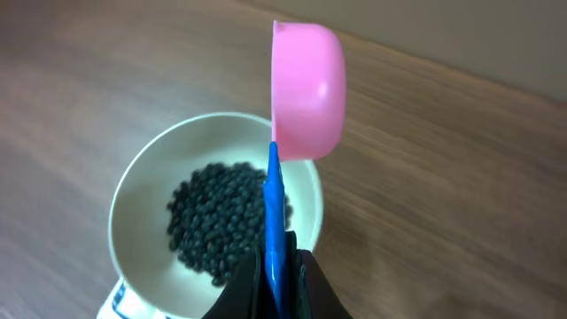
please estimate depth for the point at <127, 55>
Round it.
It's 45 centimetres away.
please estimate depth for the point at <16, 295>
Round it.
It's 30 centimetres away.
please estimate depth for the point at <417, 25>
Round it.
It's 37 centimetres away.
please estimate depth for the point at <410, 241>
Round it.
It's 30 centimetres away.
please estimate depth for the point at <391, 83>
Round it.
It's 39 centimetres away.
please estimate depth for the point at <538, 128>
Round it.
It's 34 centimetres away.
